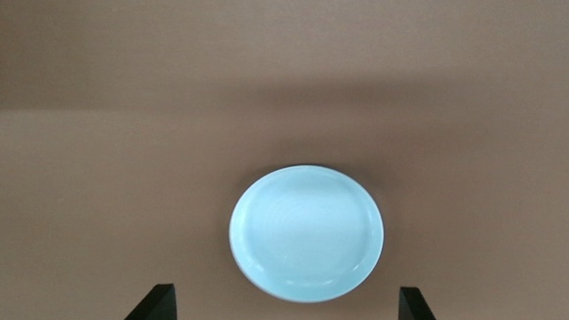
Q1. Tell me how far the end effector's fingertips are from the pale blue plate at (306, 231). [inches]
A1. 12.1 inches

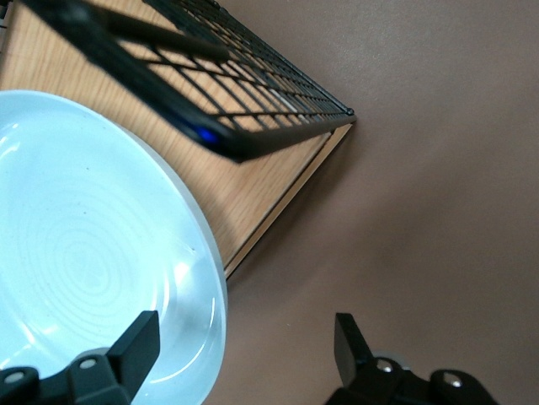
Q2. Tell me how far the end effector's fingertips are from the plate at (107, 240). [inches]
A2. 3.4 inches

